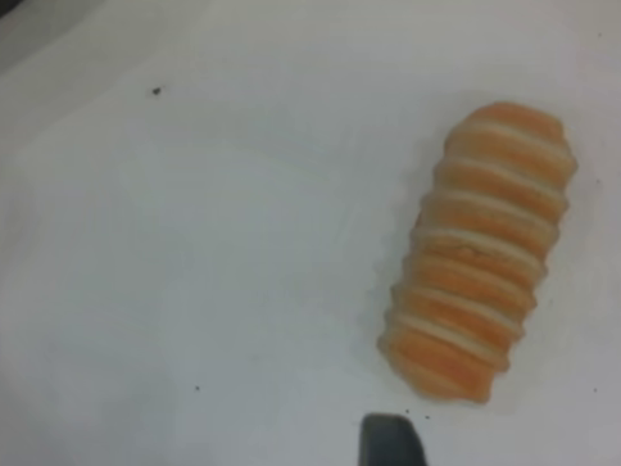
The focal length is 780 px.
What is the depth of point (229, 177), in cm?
43.6
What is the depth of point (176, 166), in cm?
44.5
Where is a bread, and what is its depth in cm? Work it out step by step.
Location: (485, 231)
Edge pixels: (431, 396), (527, 108)
Size in the image = √((527 − 431)² + (396 − 108)²) = 304 px
True size ≈ 14.7 cm
Distance from the camera = focal length × true size / size in the image = 780 × 14.7 / 304 = 37.7 cm
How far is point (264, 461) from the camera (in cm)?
39.1
